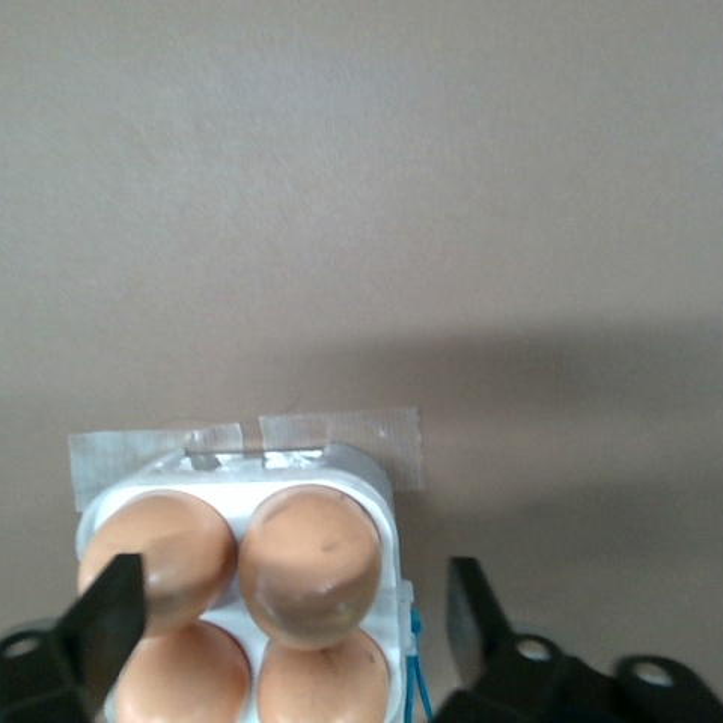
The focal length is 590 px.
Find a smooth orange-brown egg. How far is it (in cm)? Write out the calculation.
Pixel: (338, 684)
Edge pixels: (259, 676), (387, 676)
Span in pixels = 387 - 259 = 128 px
True span ≈ 3.8 cm
Distance = focal length * true span / span in pixels = 590 * 3.8 / 128 = 17.5 cm
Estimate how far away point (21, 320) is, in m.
0.21
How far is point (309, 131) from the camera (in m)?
0.19
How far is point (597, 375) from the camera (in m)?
0.20
